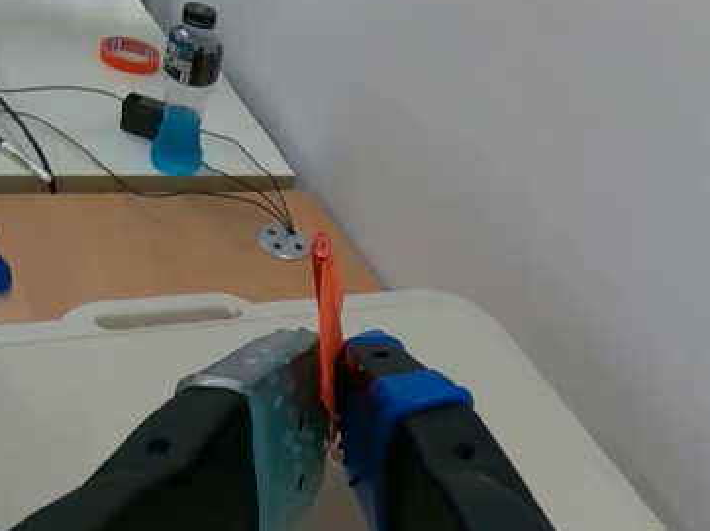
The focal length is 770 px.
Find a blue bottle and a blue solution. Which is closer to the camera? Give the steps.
Blue bottle: at (193, 49), depth: about 91.7 cm
Blue solution: at (175, 147), depth: about 101.2 cm
Compare the depths: 91.7 < 101.2
Closer to the camera: blue bottle
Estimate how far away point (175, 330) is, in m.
0.522
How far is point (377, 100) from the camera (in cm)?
97.1
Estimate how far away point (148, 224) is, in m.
0.939
